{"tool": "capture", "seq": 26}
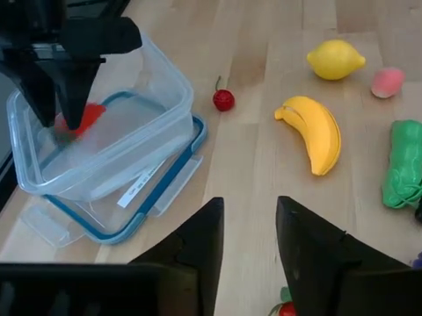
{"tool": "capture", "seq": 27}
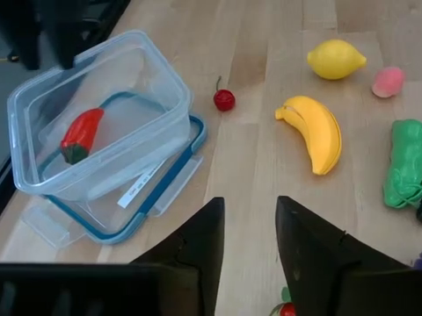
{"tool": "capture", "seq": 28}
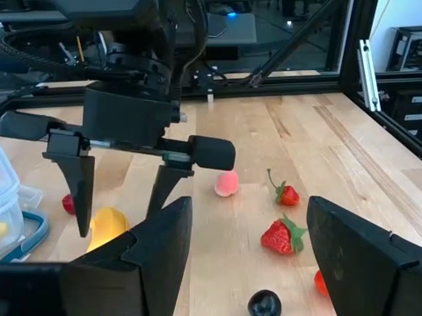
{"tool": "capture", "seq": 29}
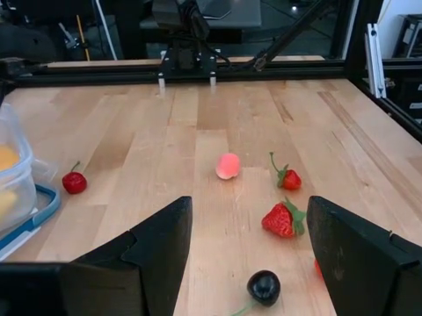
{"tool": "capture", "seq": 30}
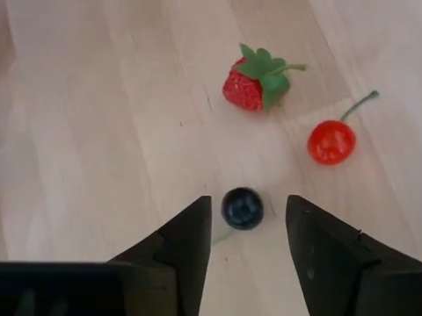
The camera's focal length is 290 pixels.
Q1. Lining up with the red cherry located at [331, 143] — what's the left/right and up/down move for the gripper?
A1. 0.044 meters right and 0.014 meters up

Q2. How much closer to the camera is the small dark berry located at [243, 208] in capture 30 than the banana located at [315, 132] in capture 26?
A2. 0.113 meters

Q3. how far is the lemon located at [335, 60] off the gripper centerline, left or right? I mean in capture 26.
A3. 0.109 meters right

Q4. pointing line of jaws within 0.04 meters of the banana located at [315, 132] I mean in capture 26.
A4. No

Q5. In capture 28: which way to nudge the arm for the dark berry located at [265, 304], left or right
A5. Right

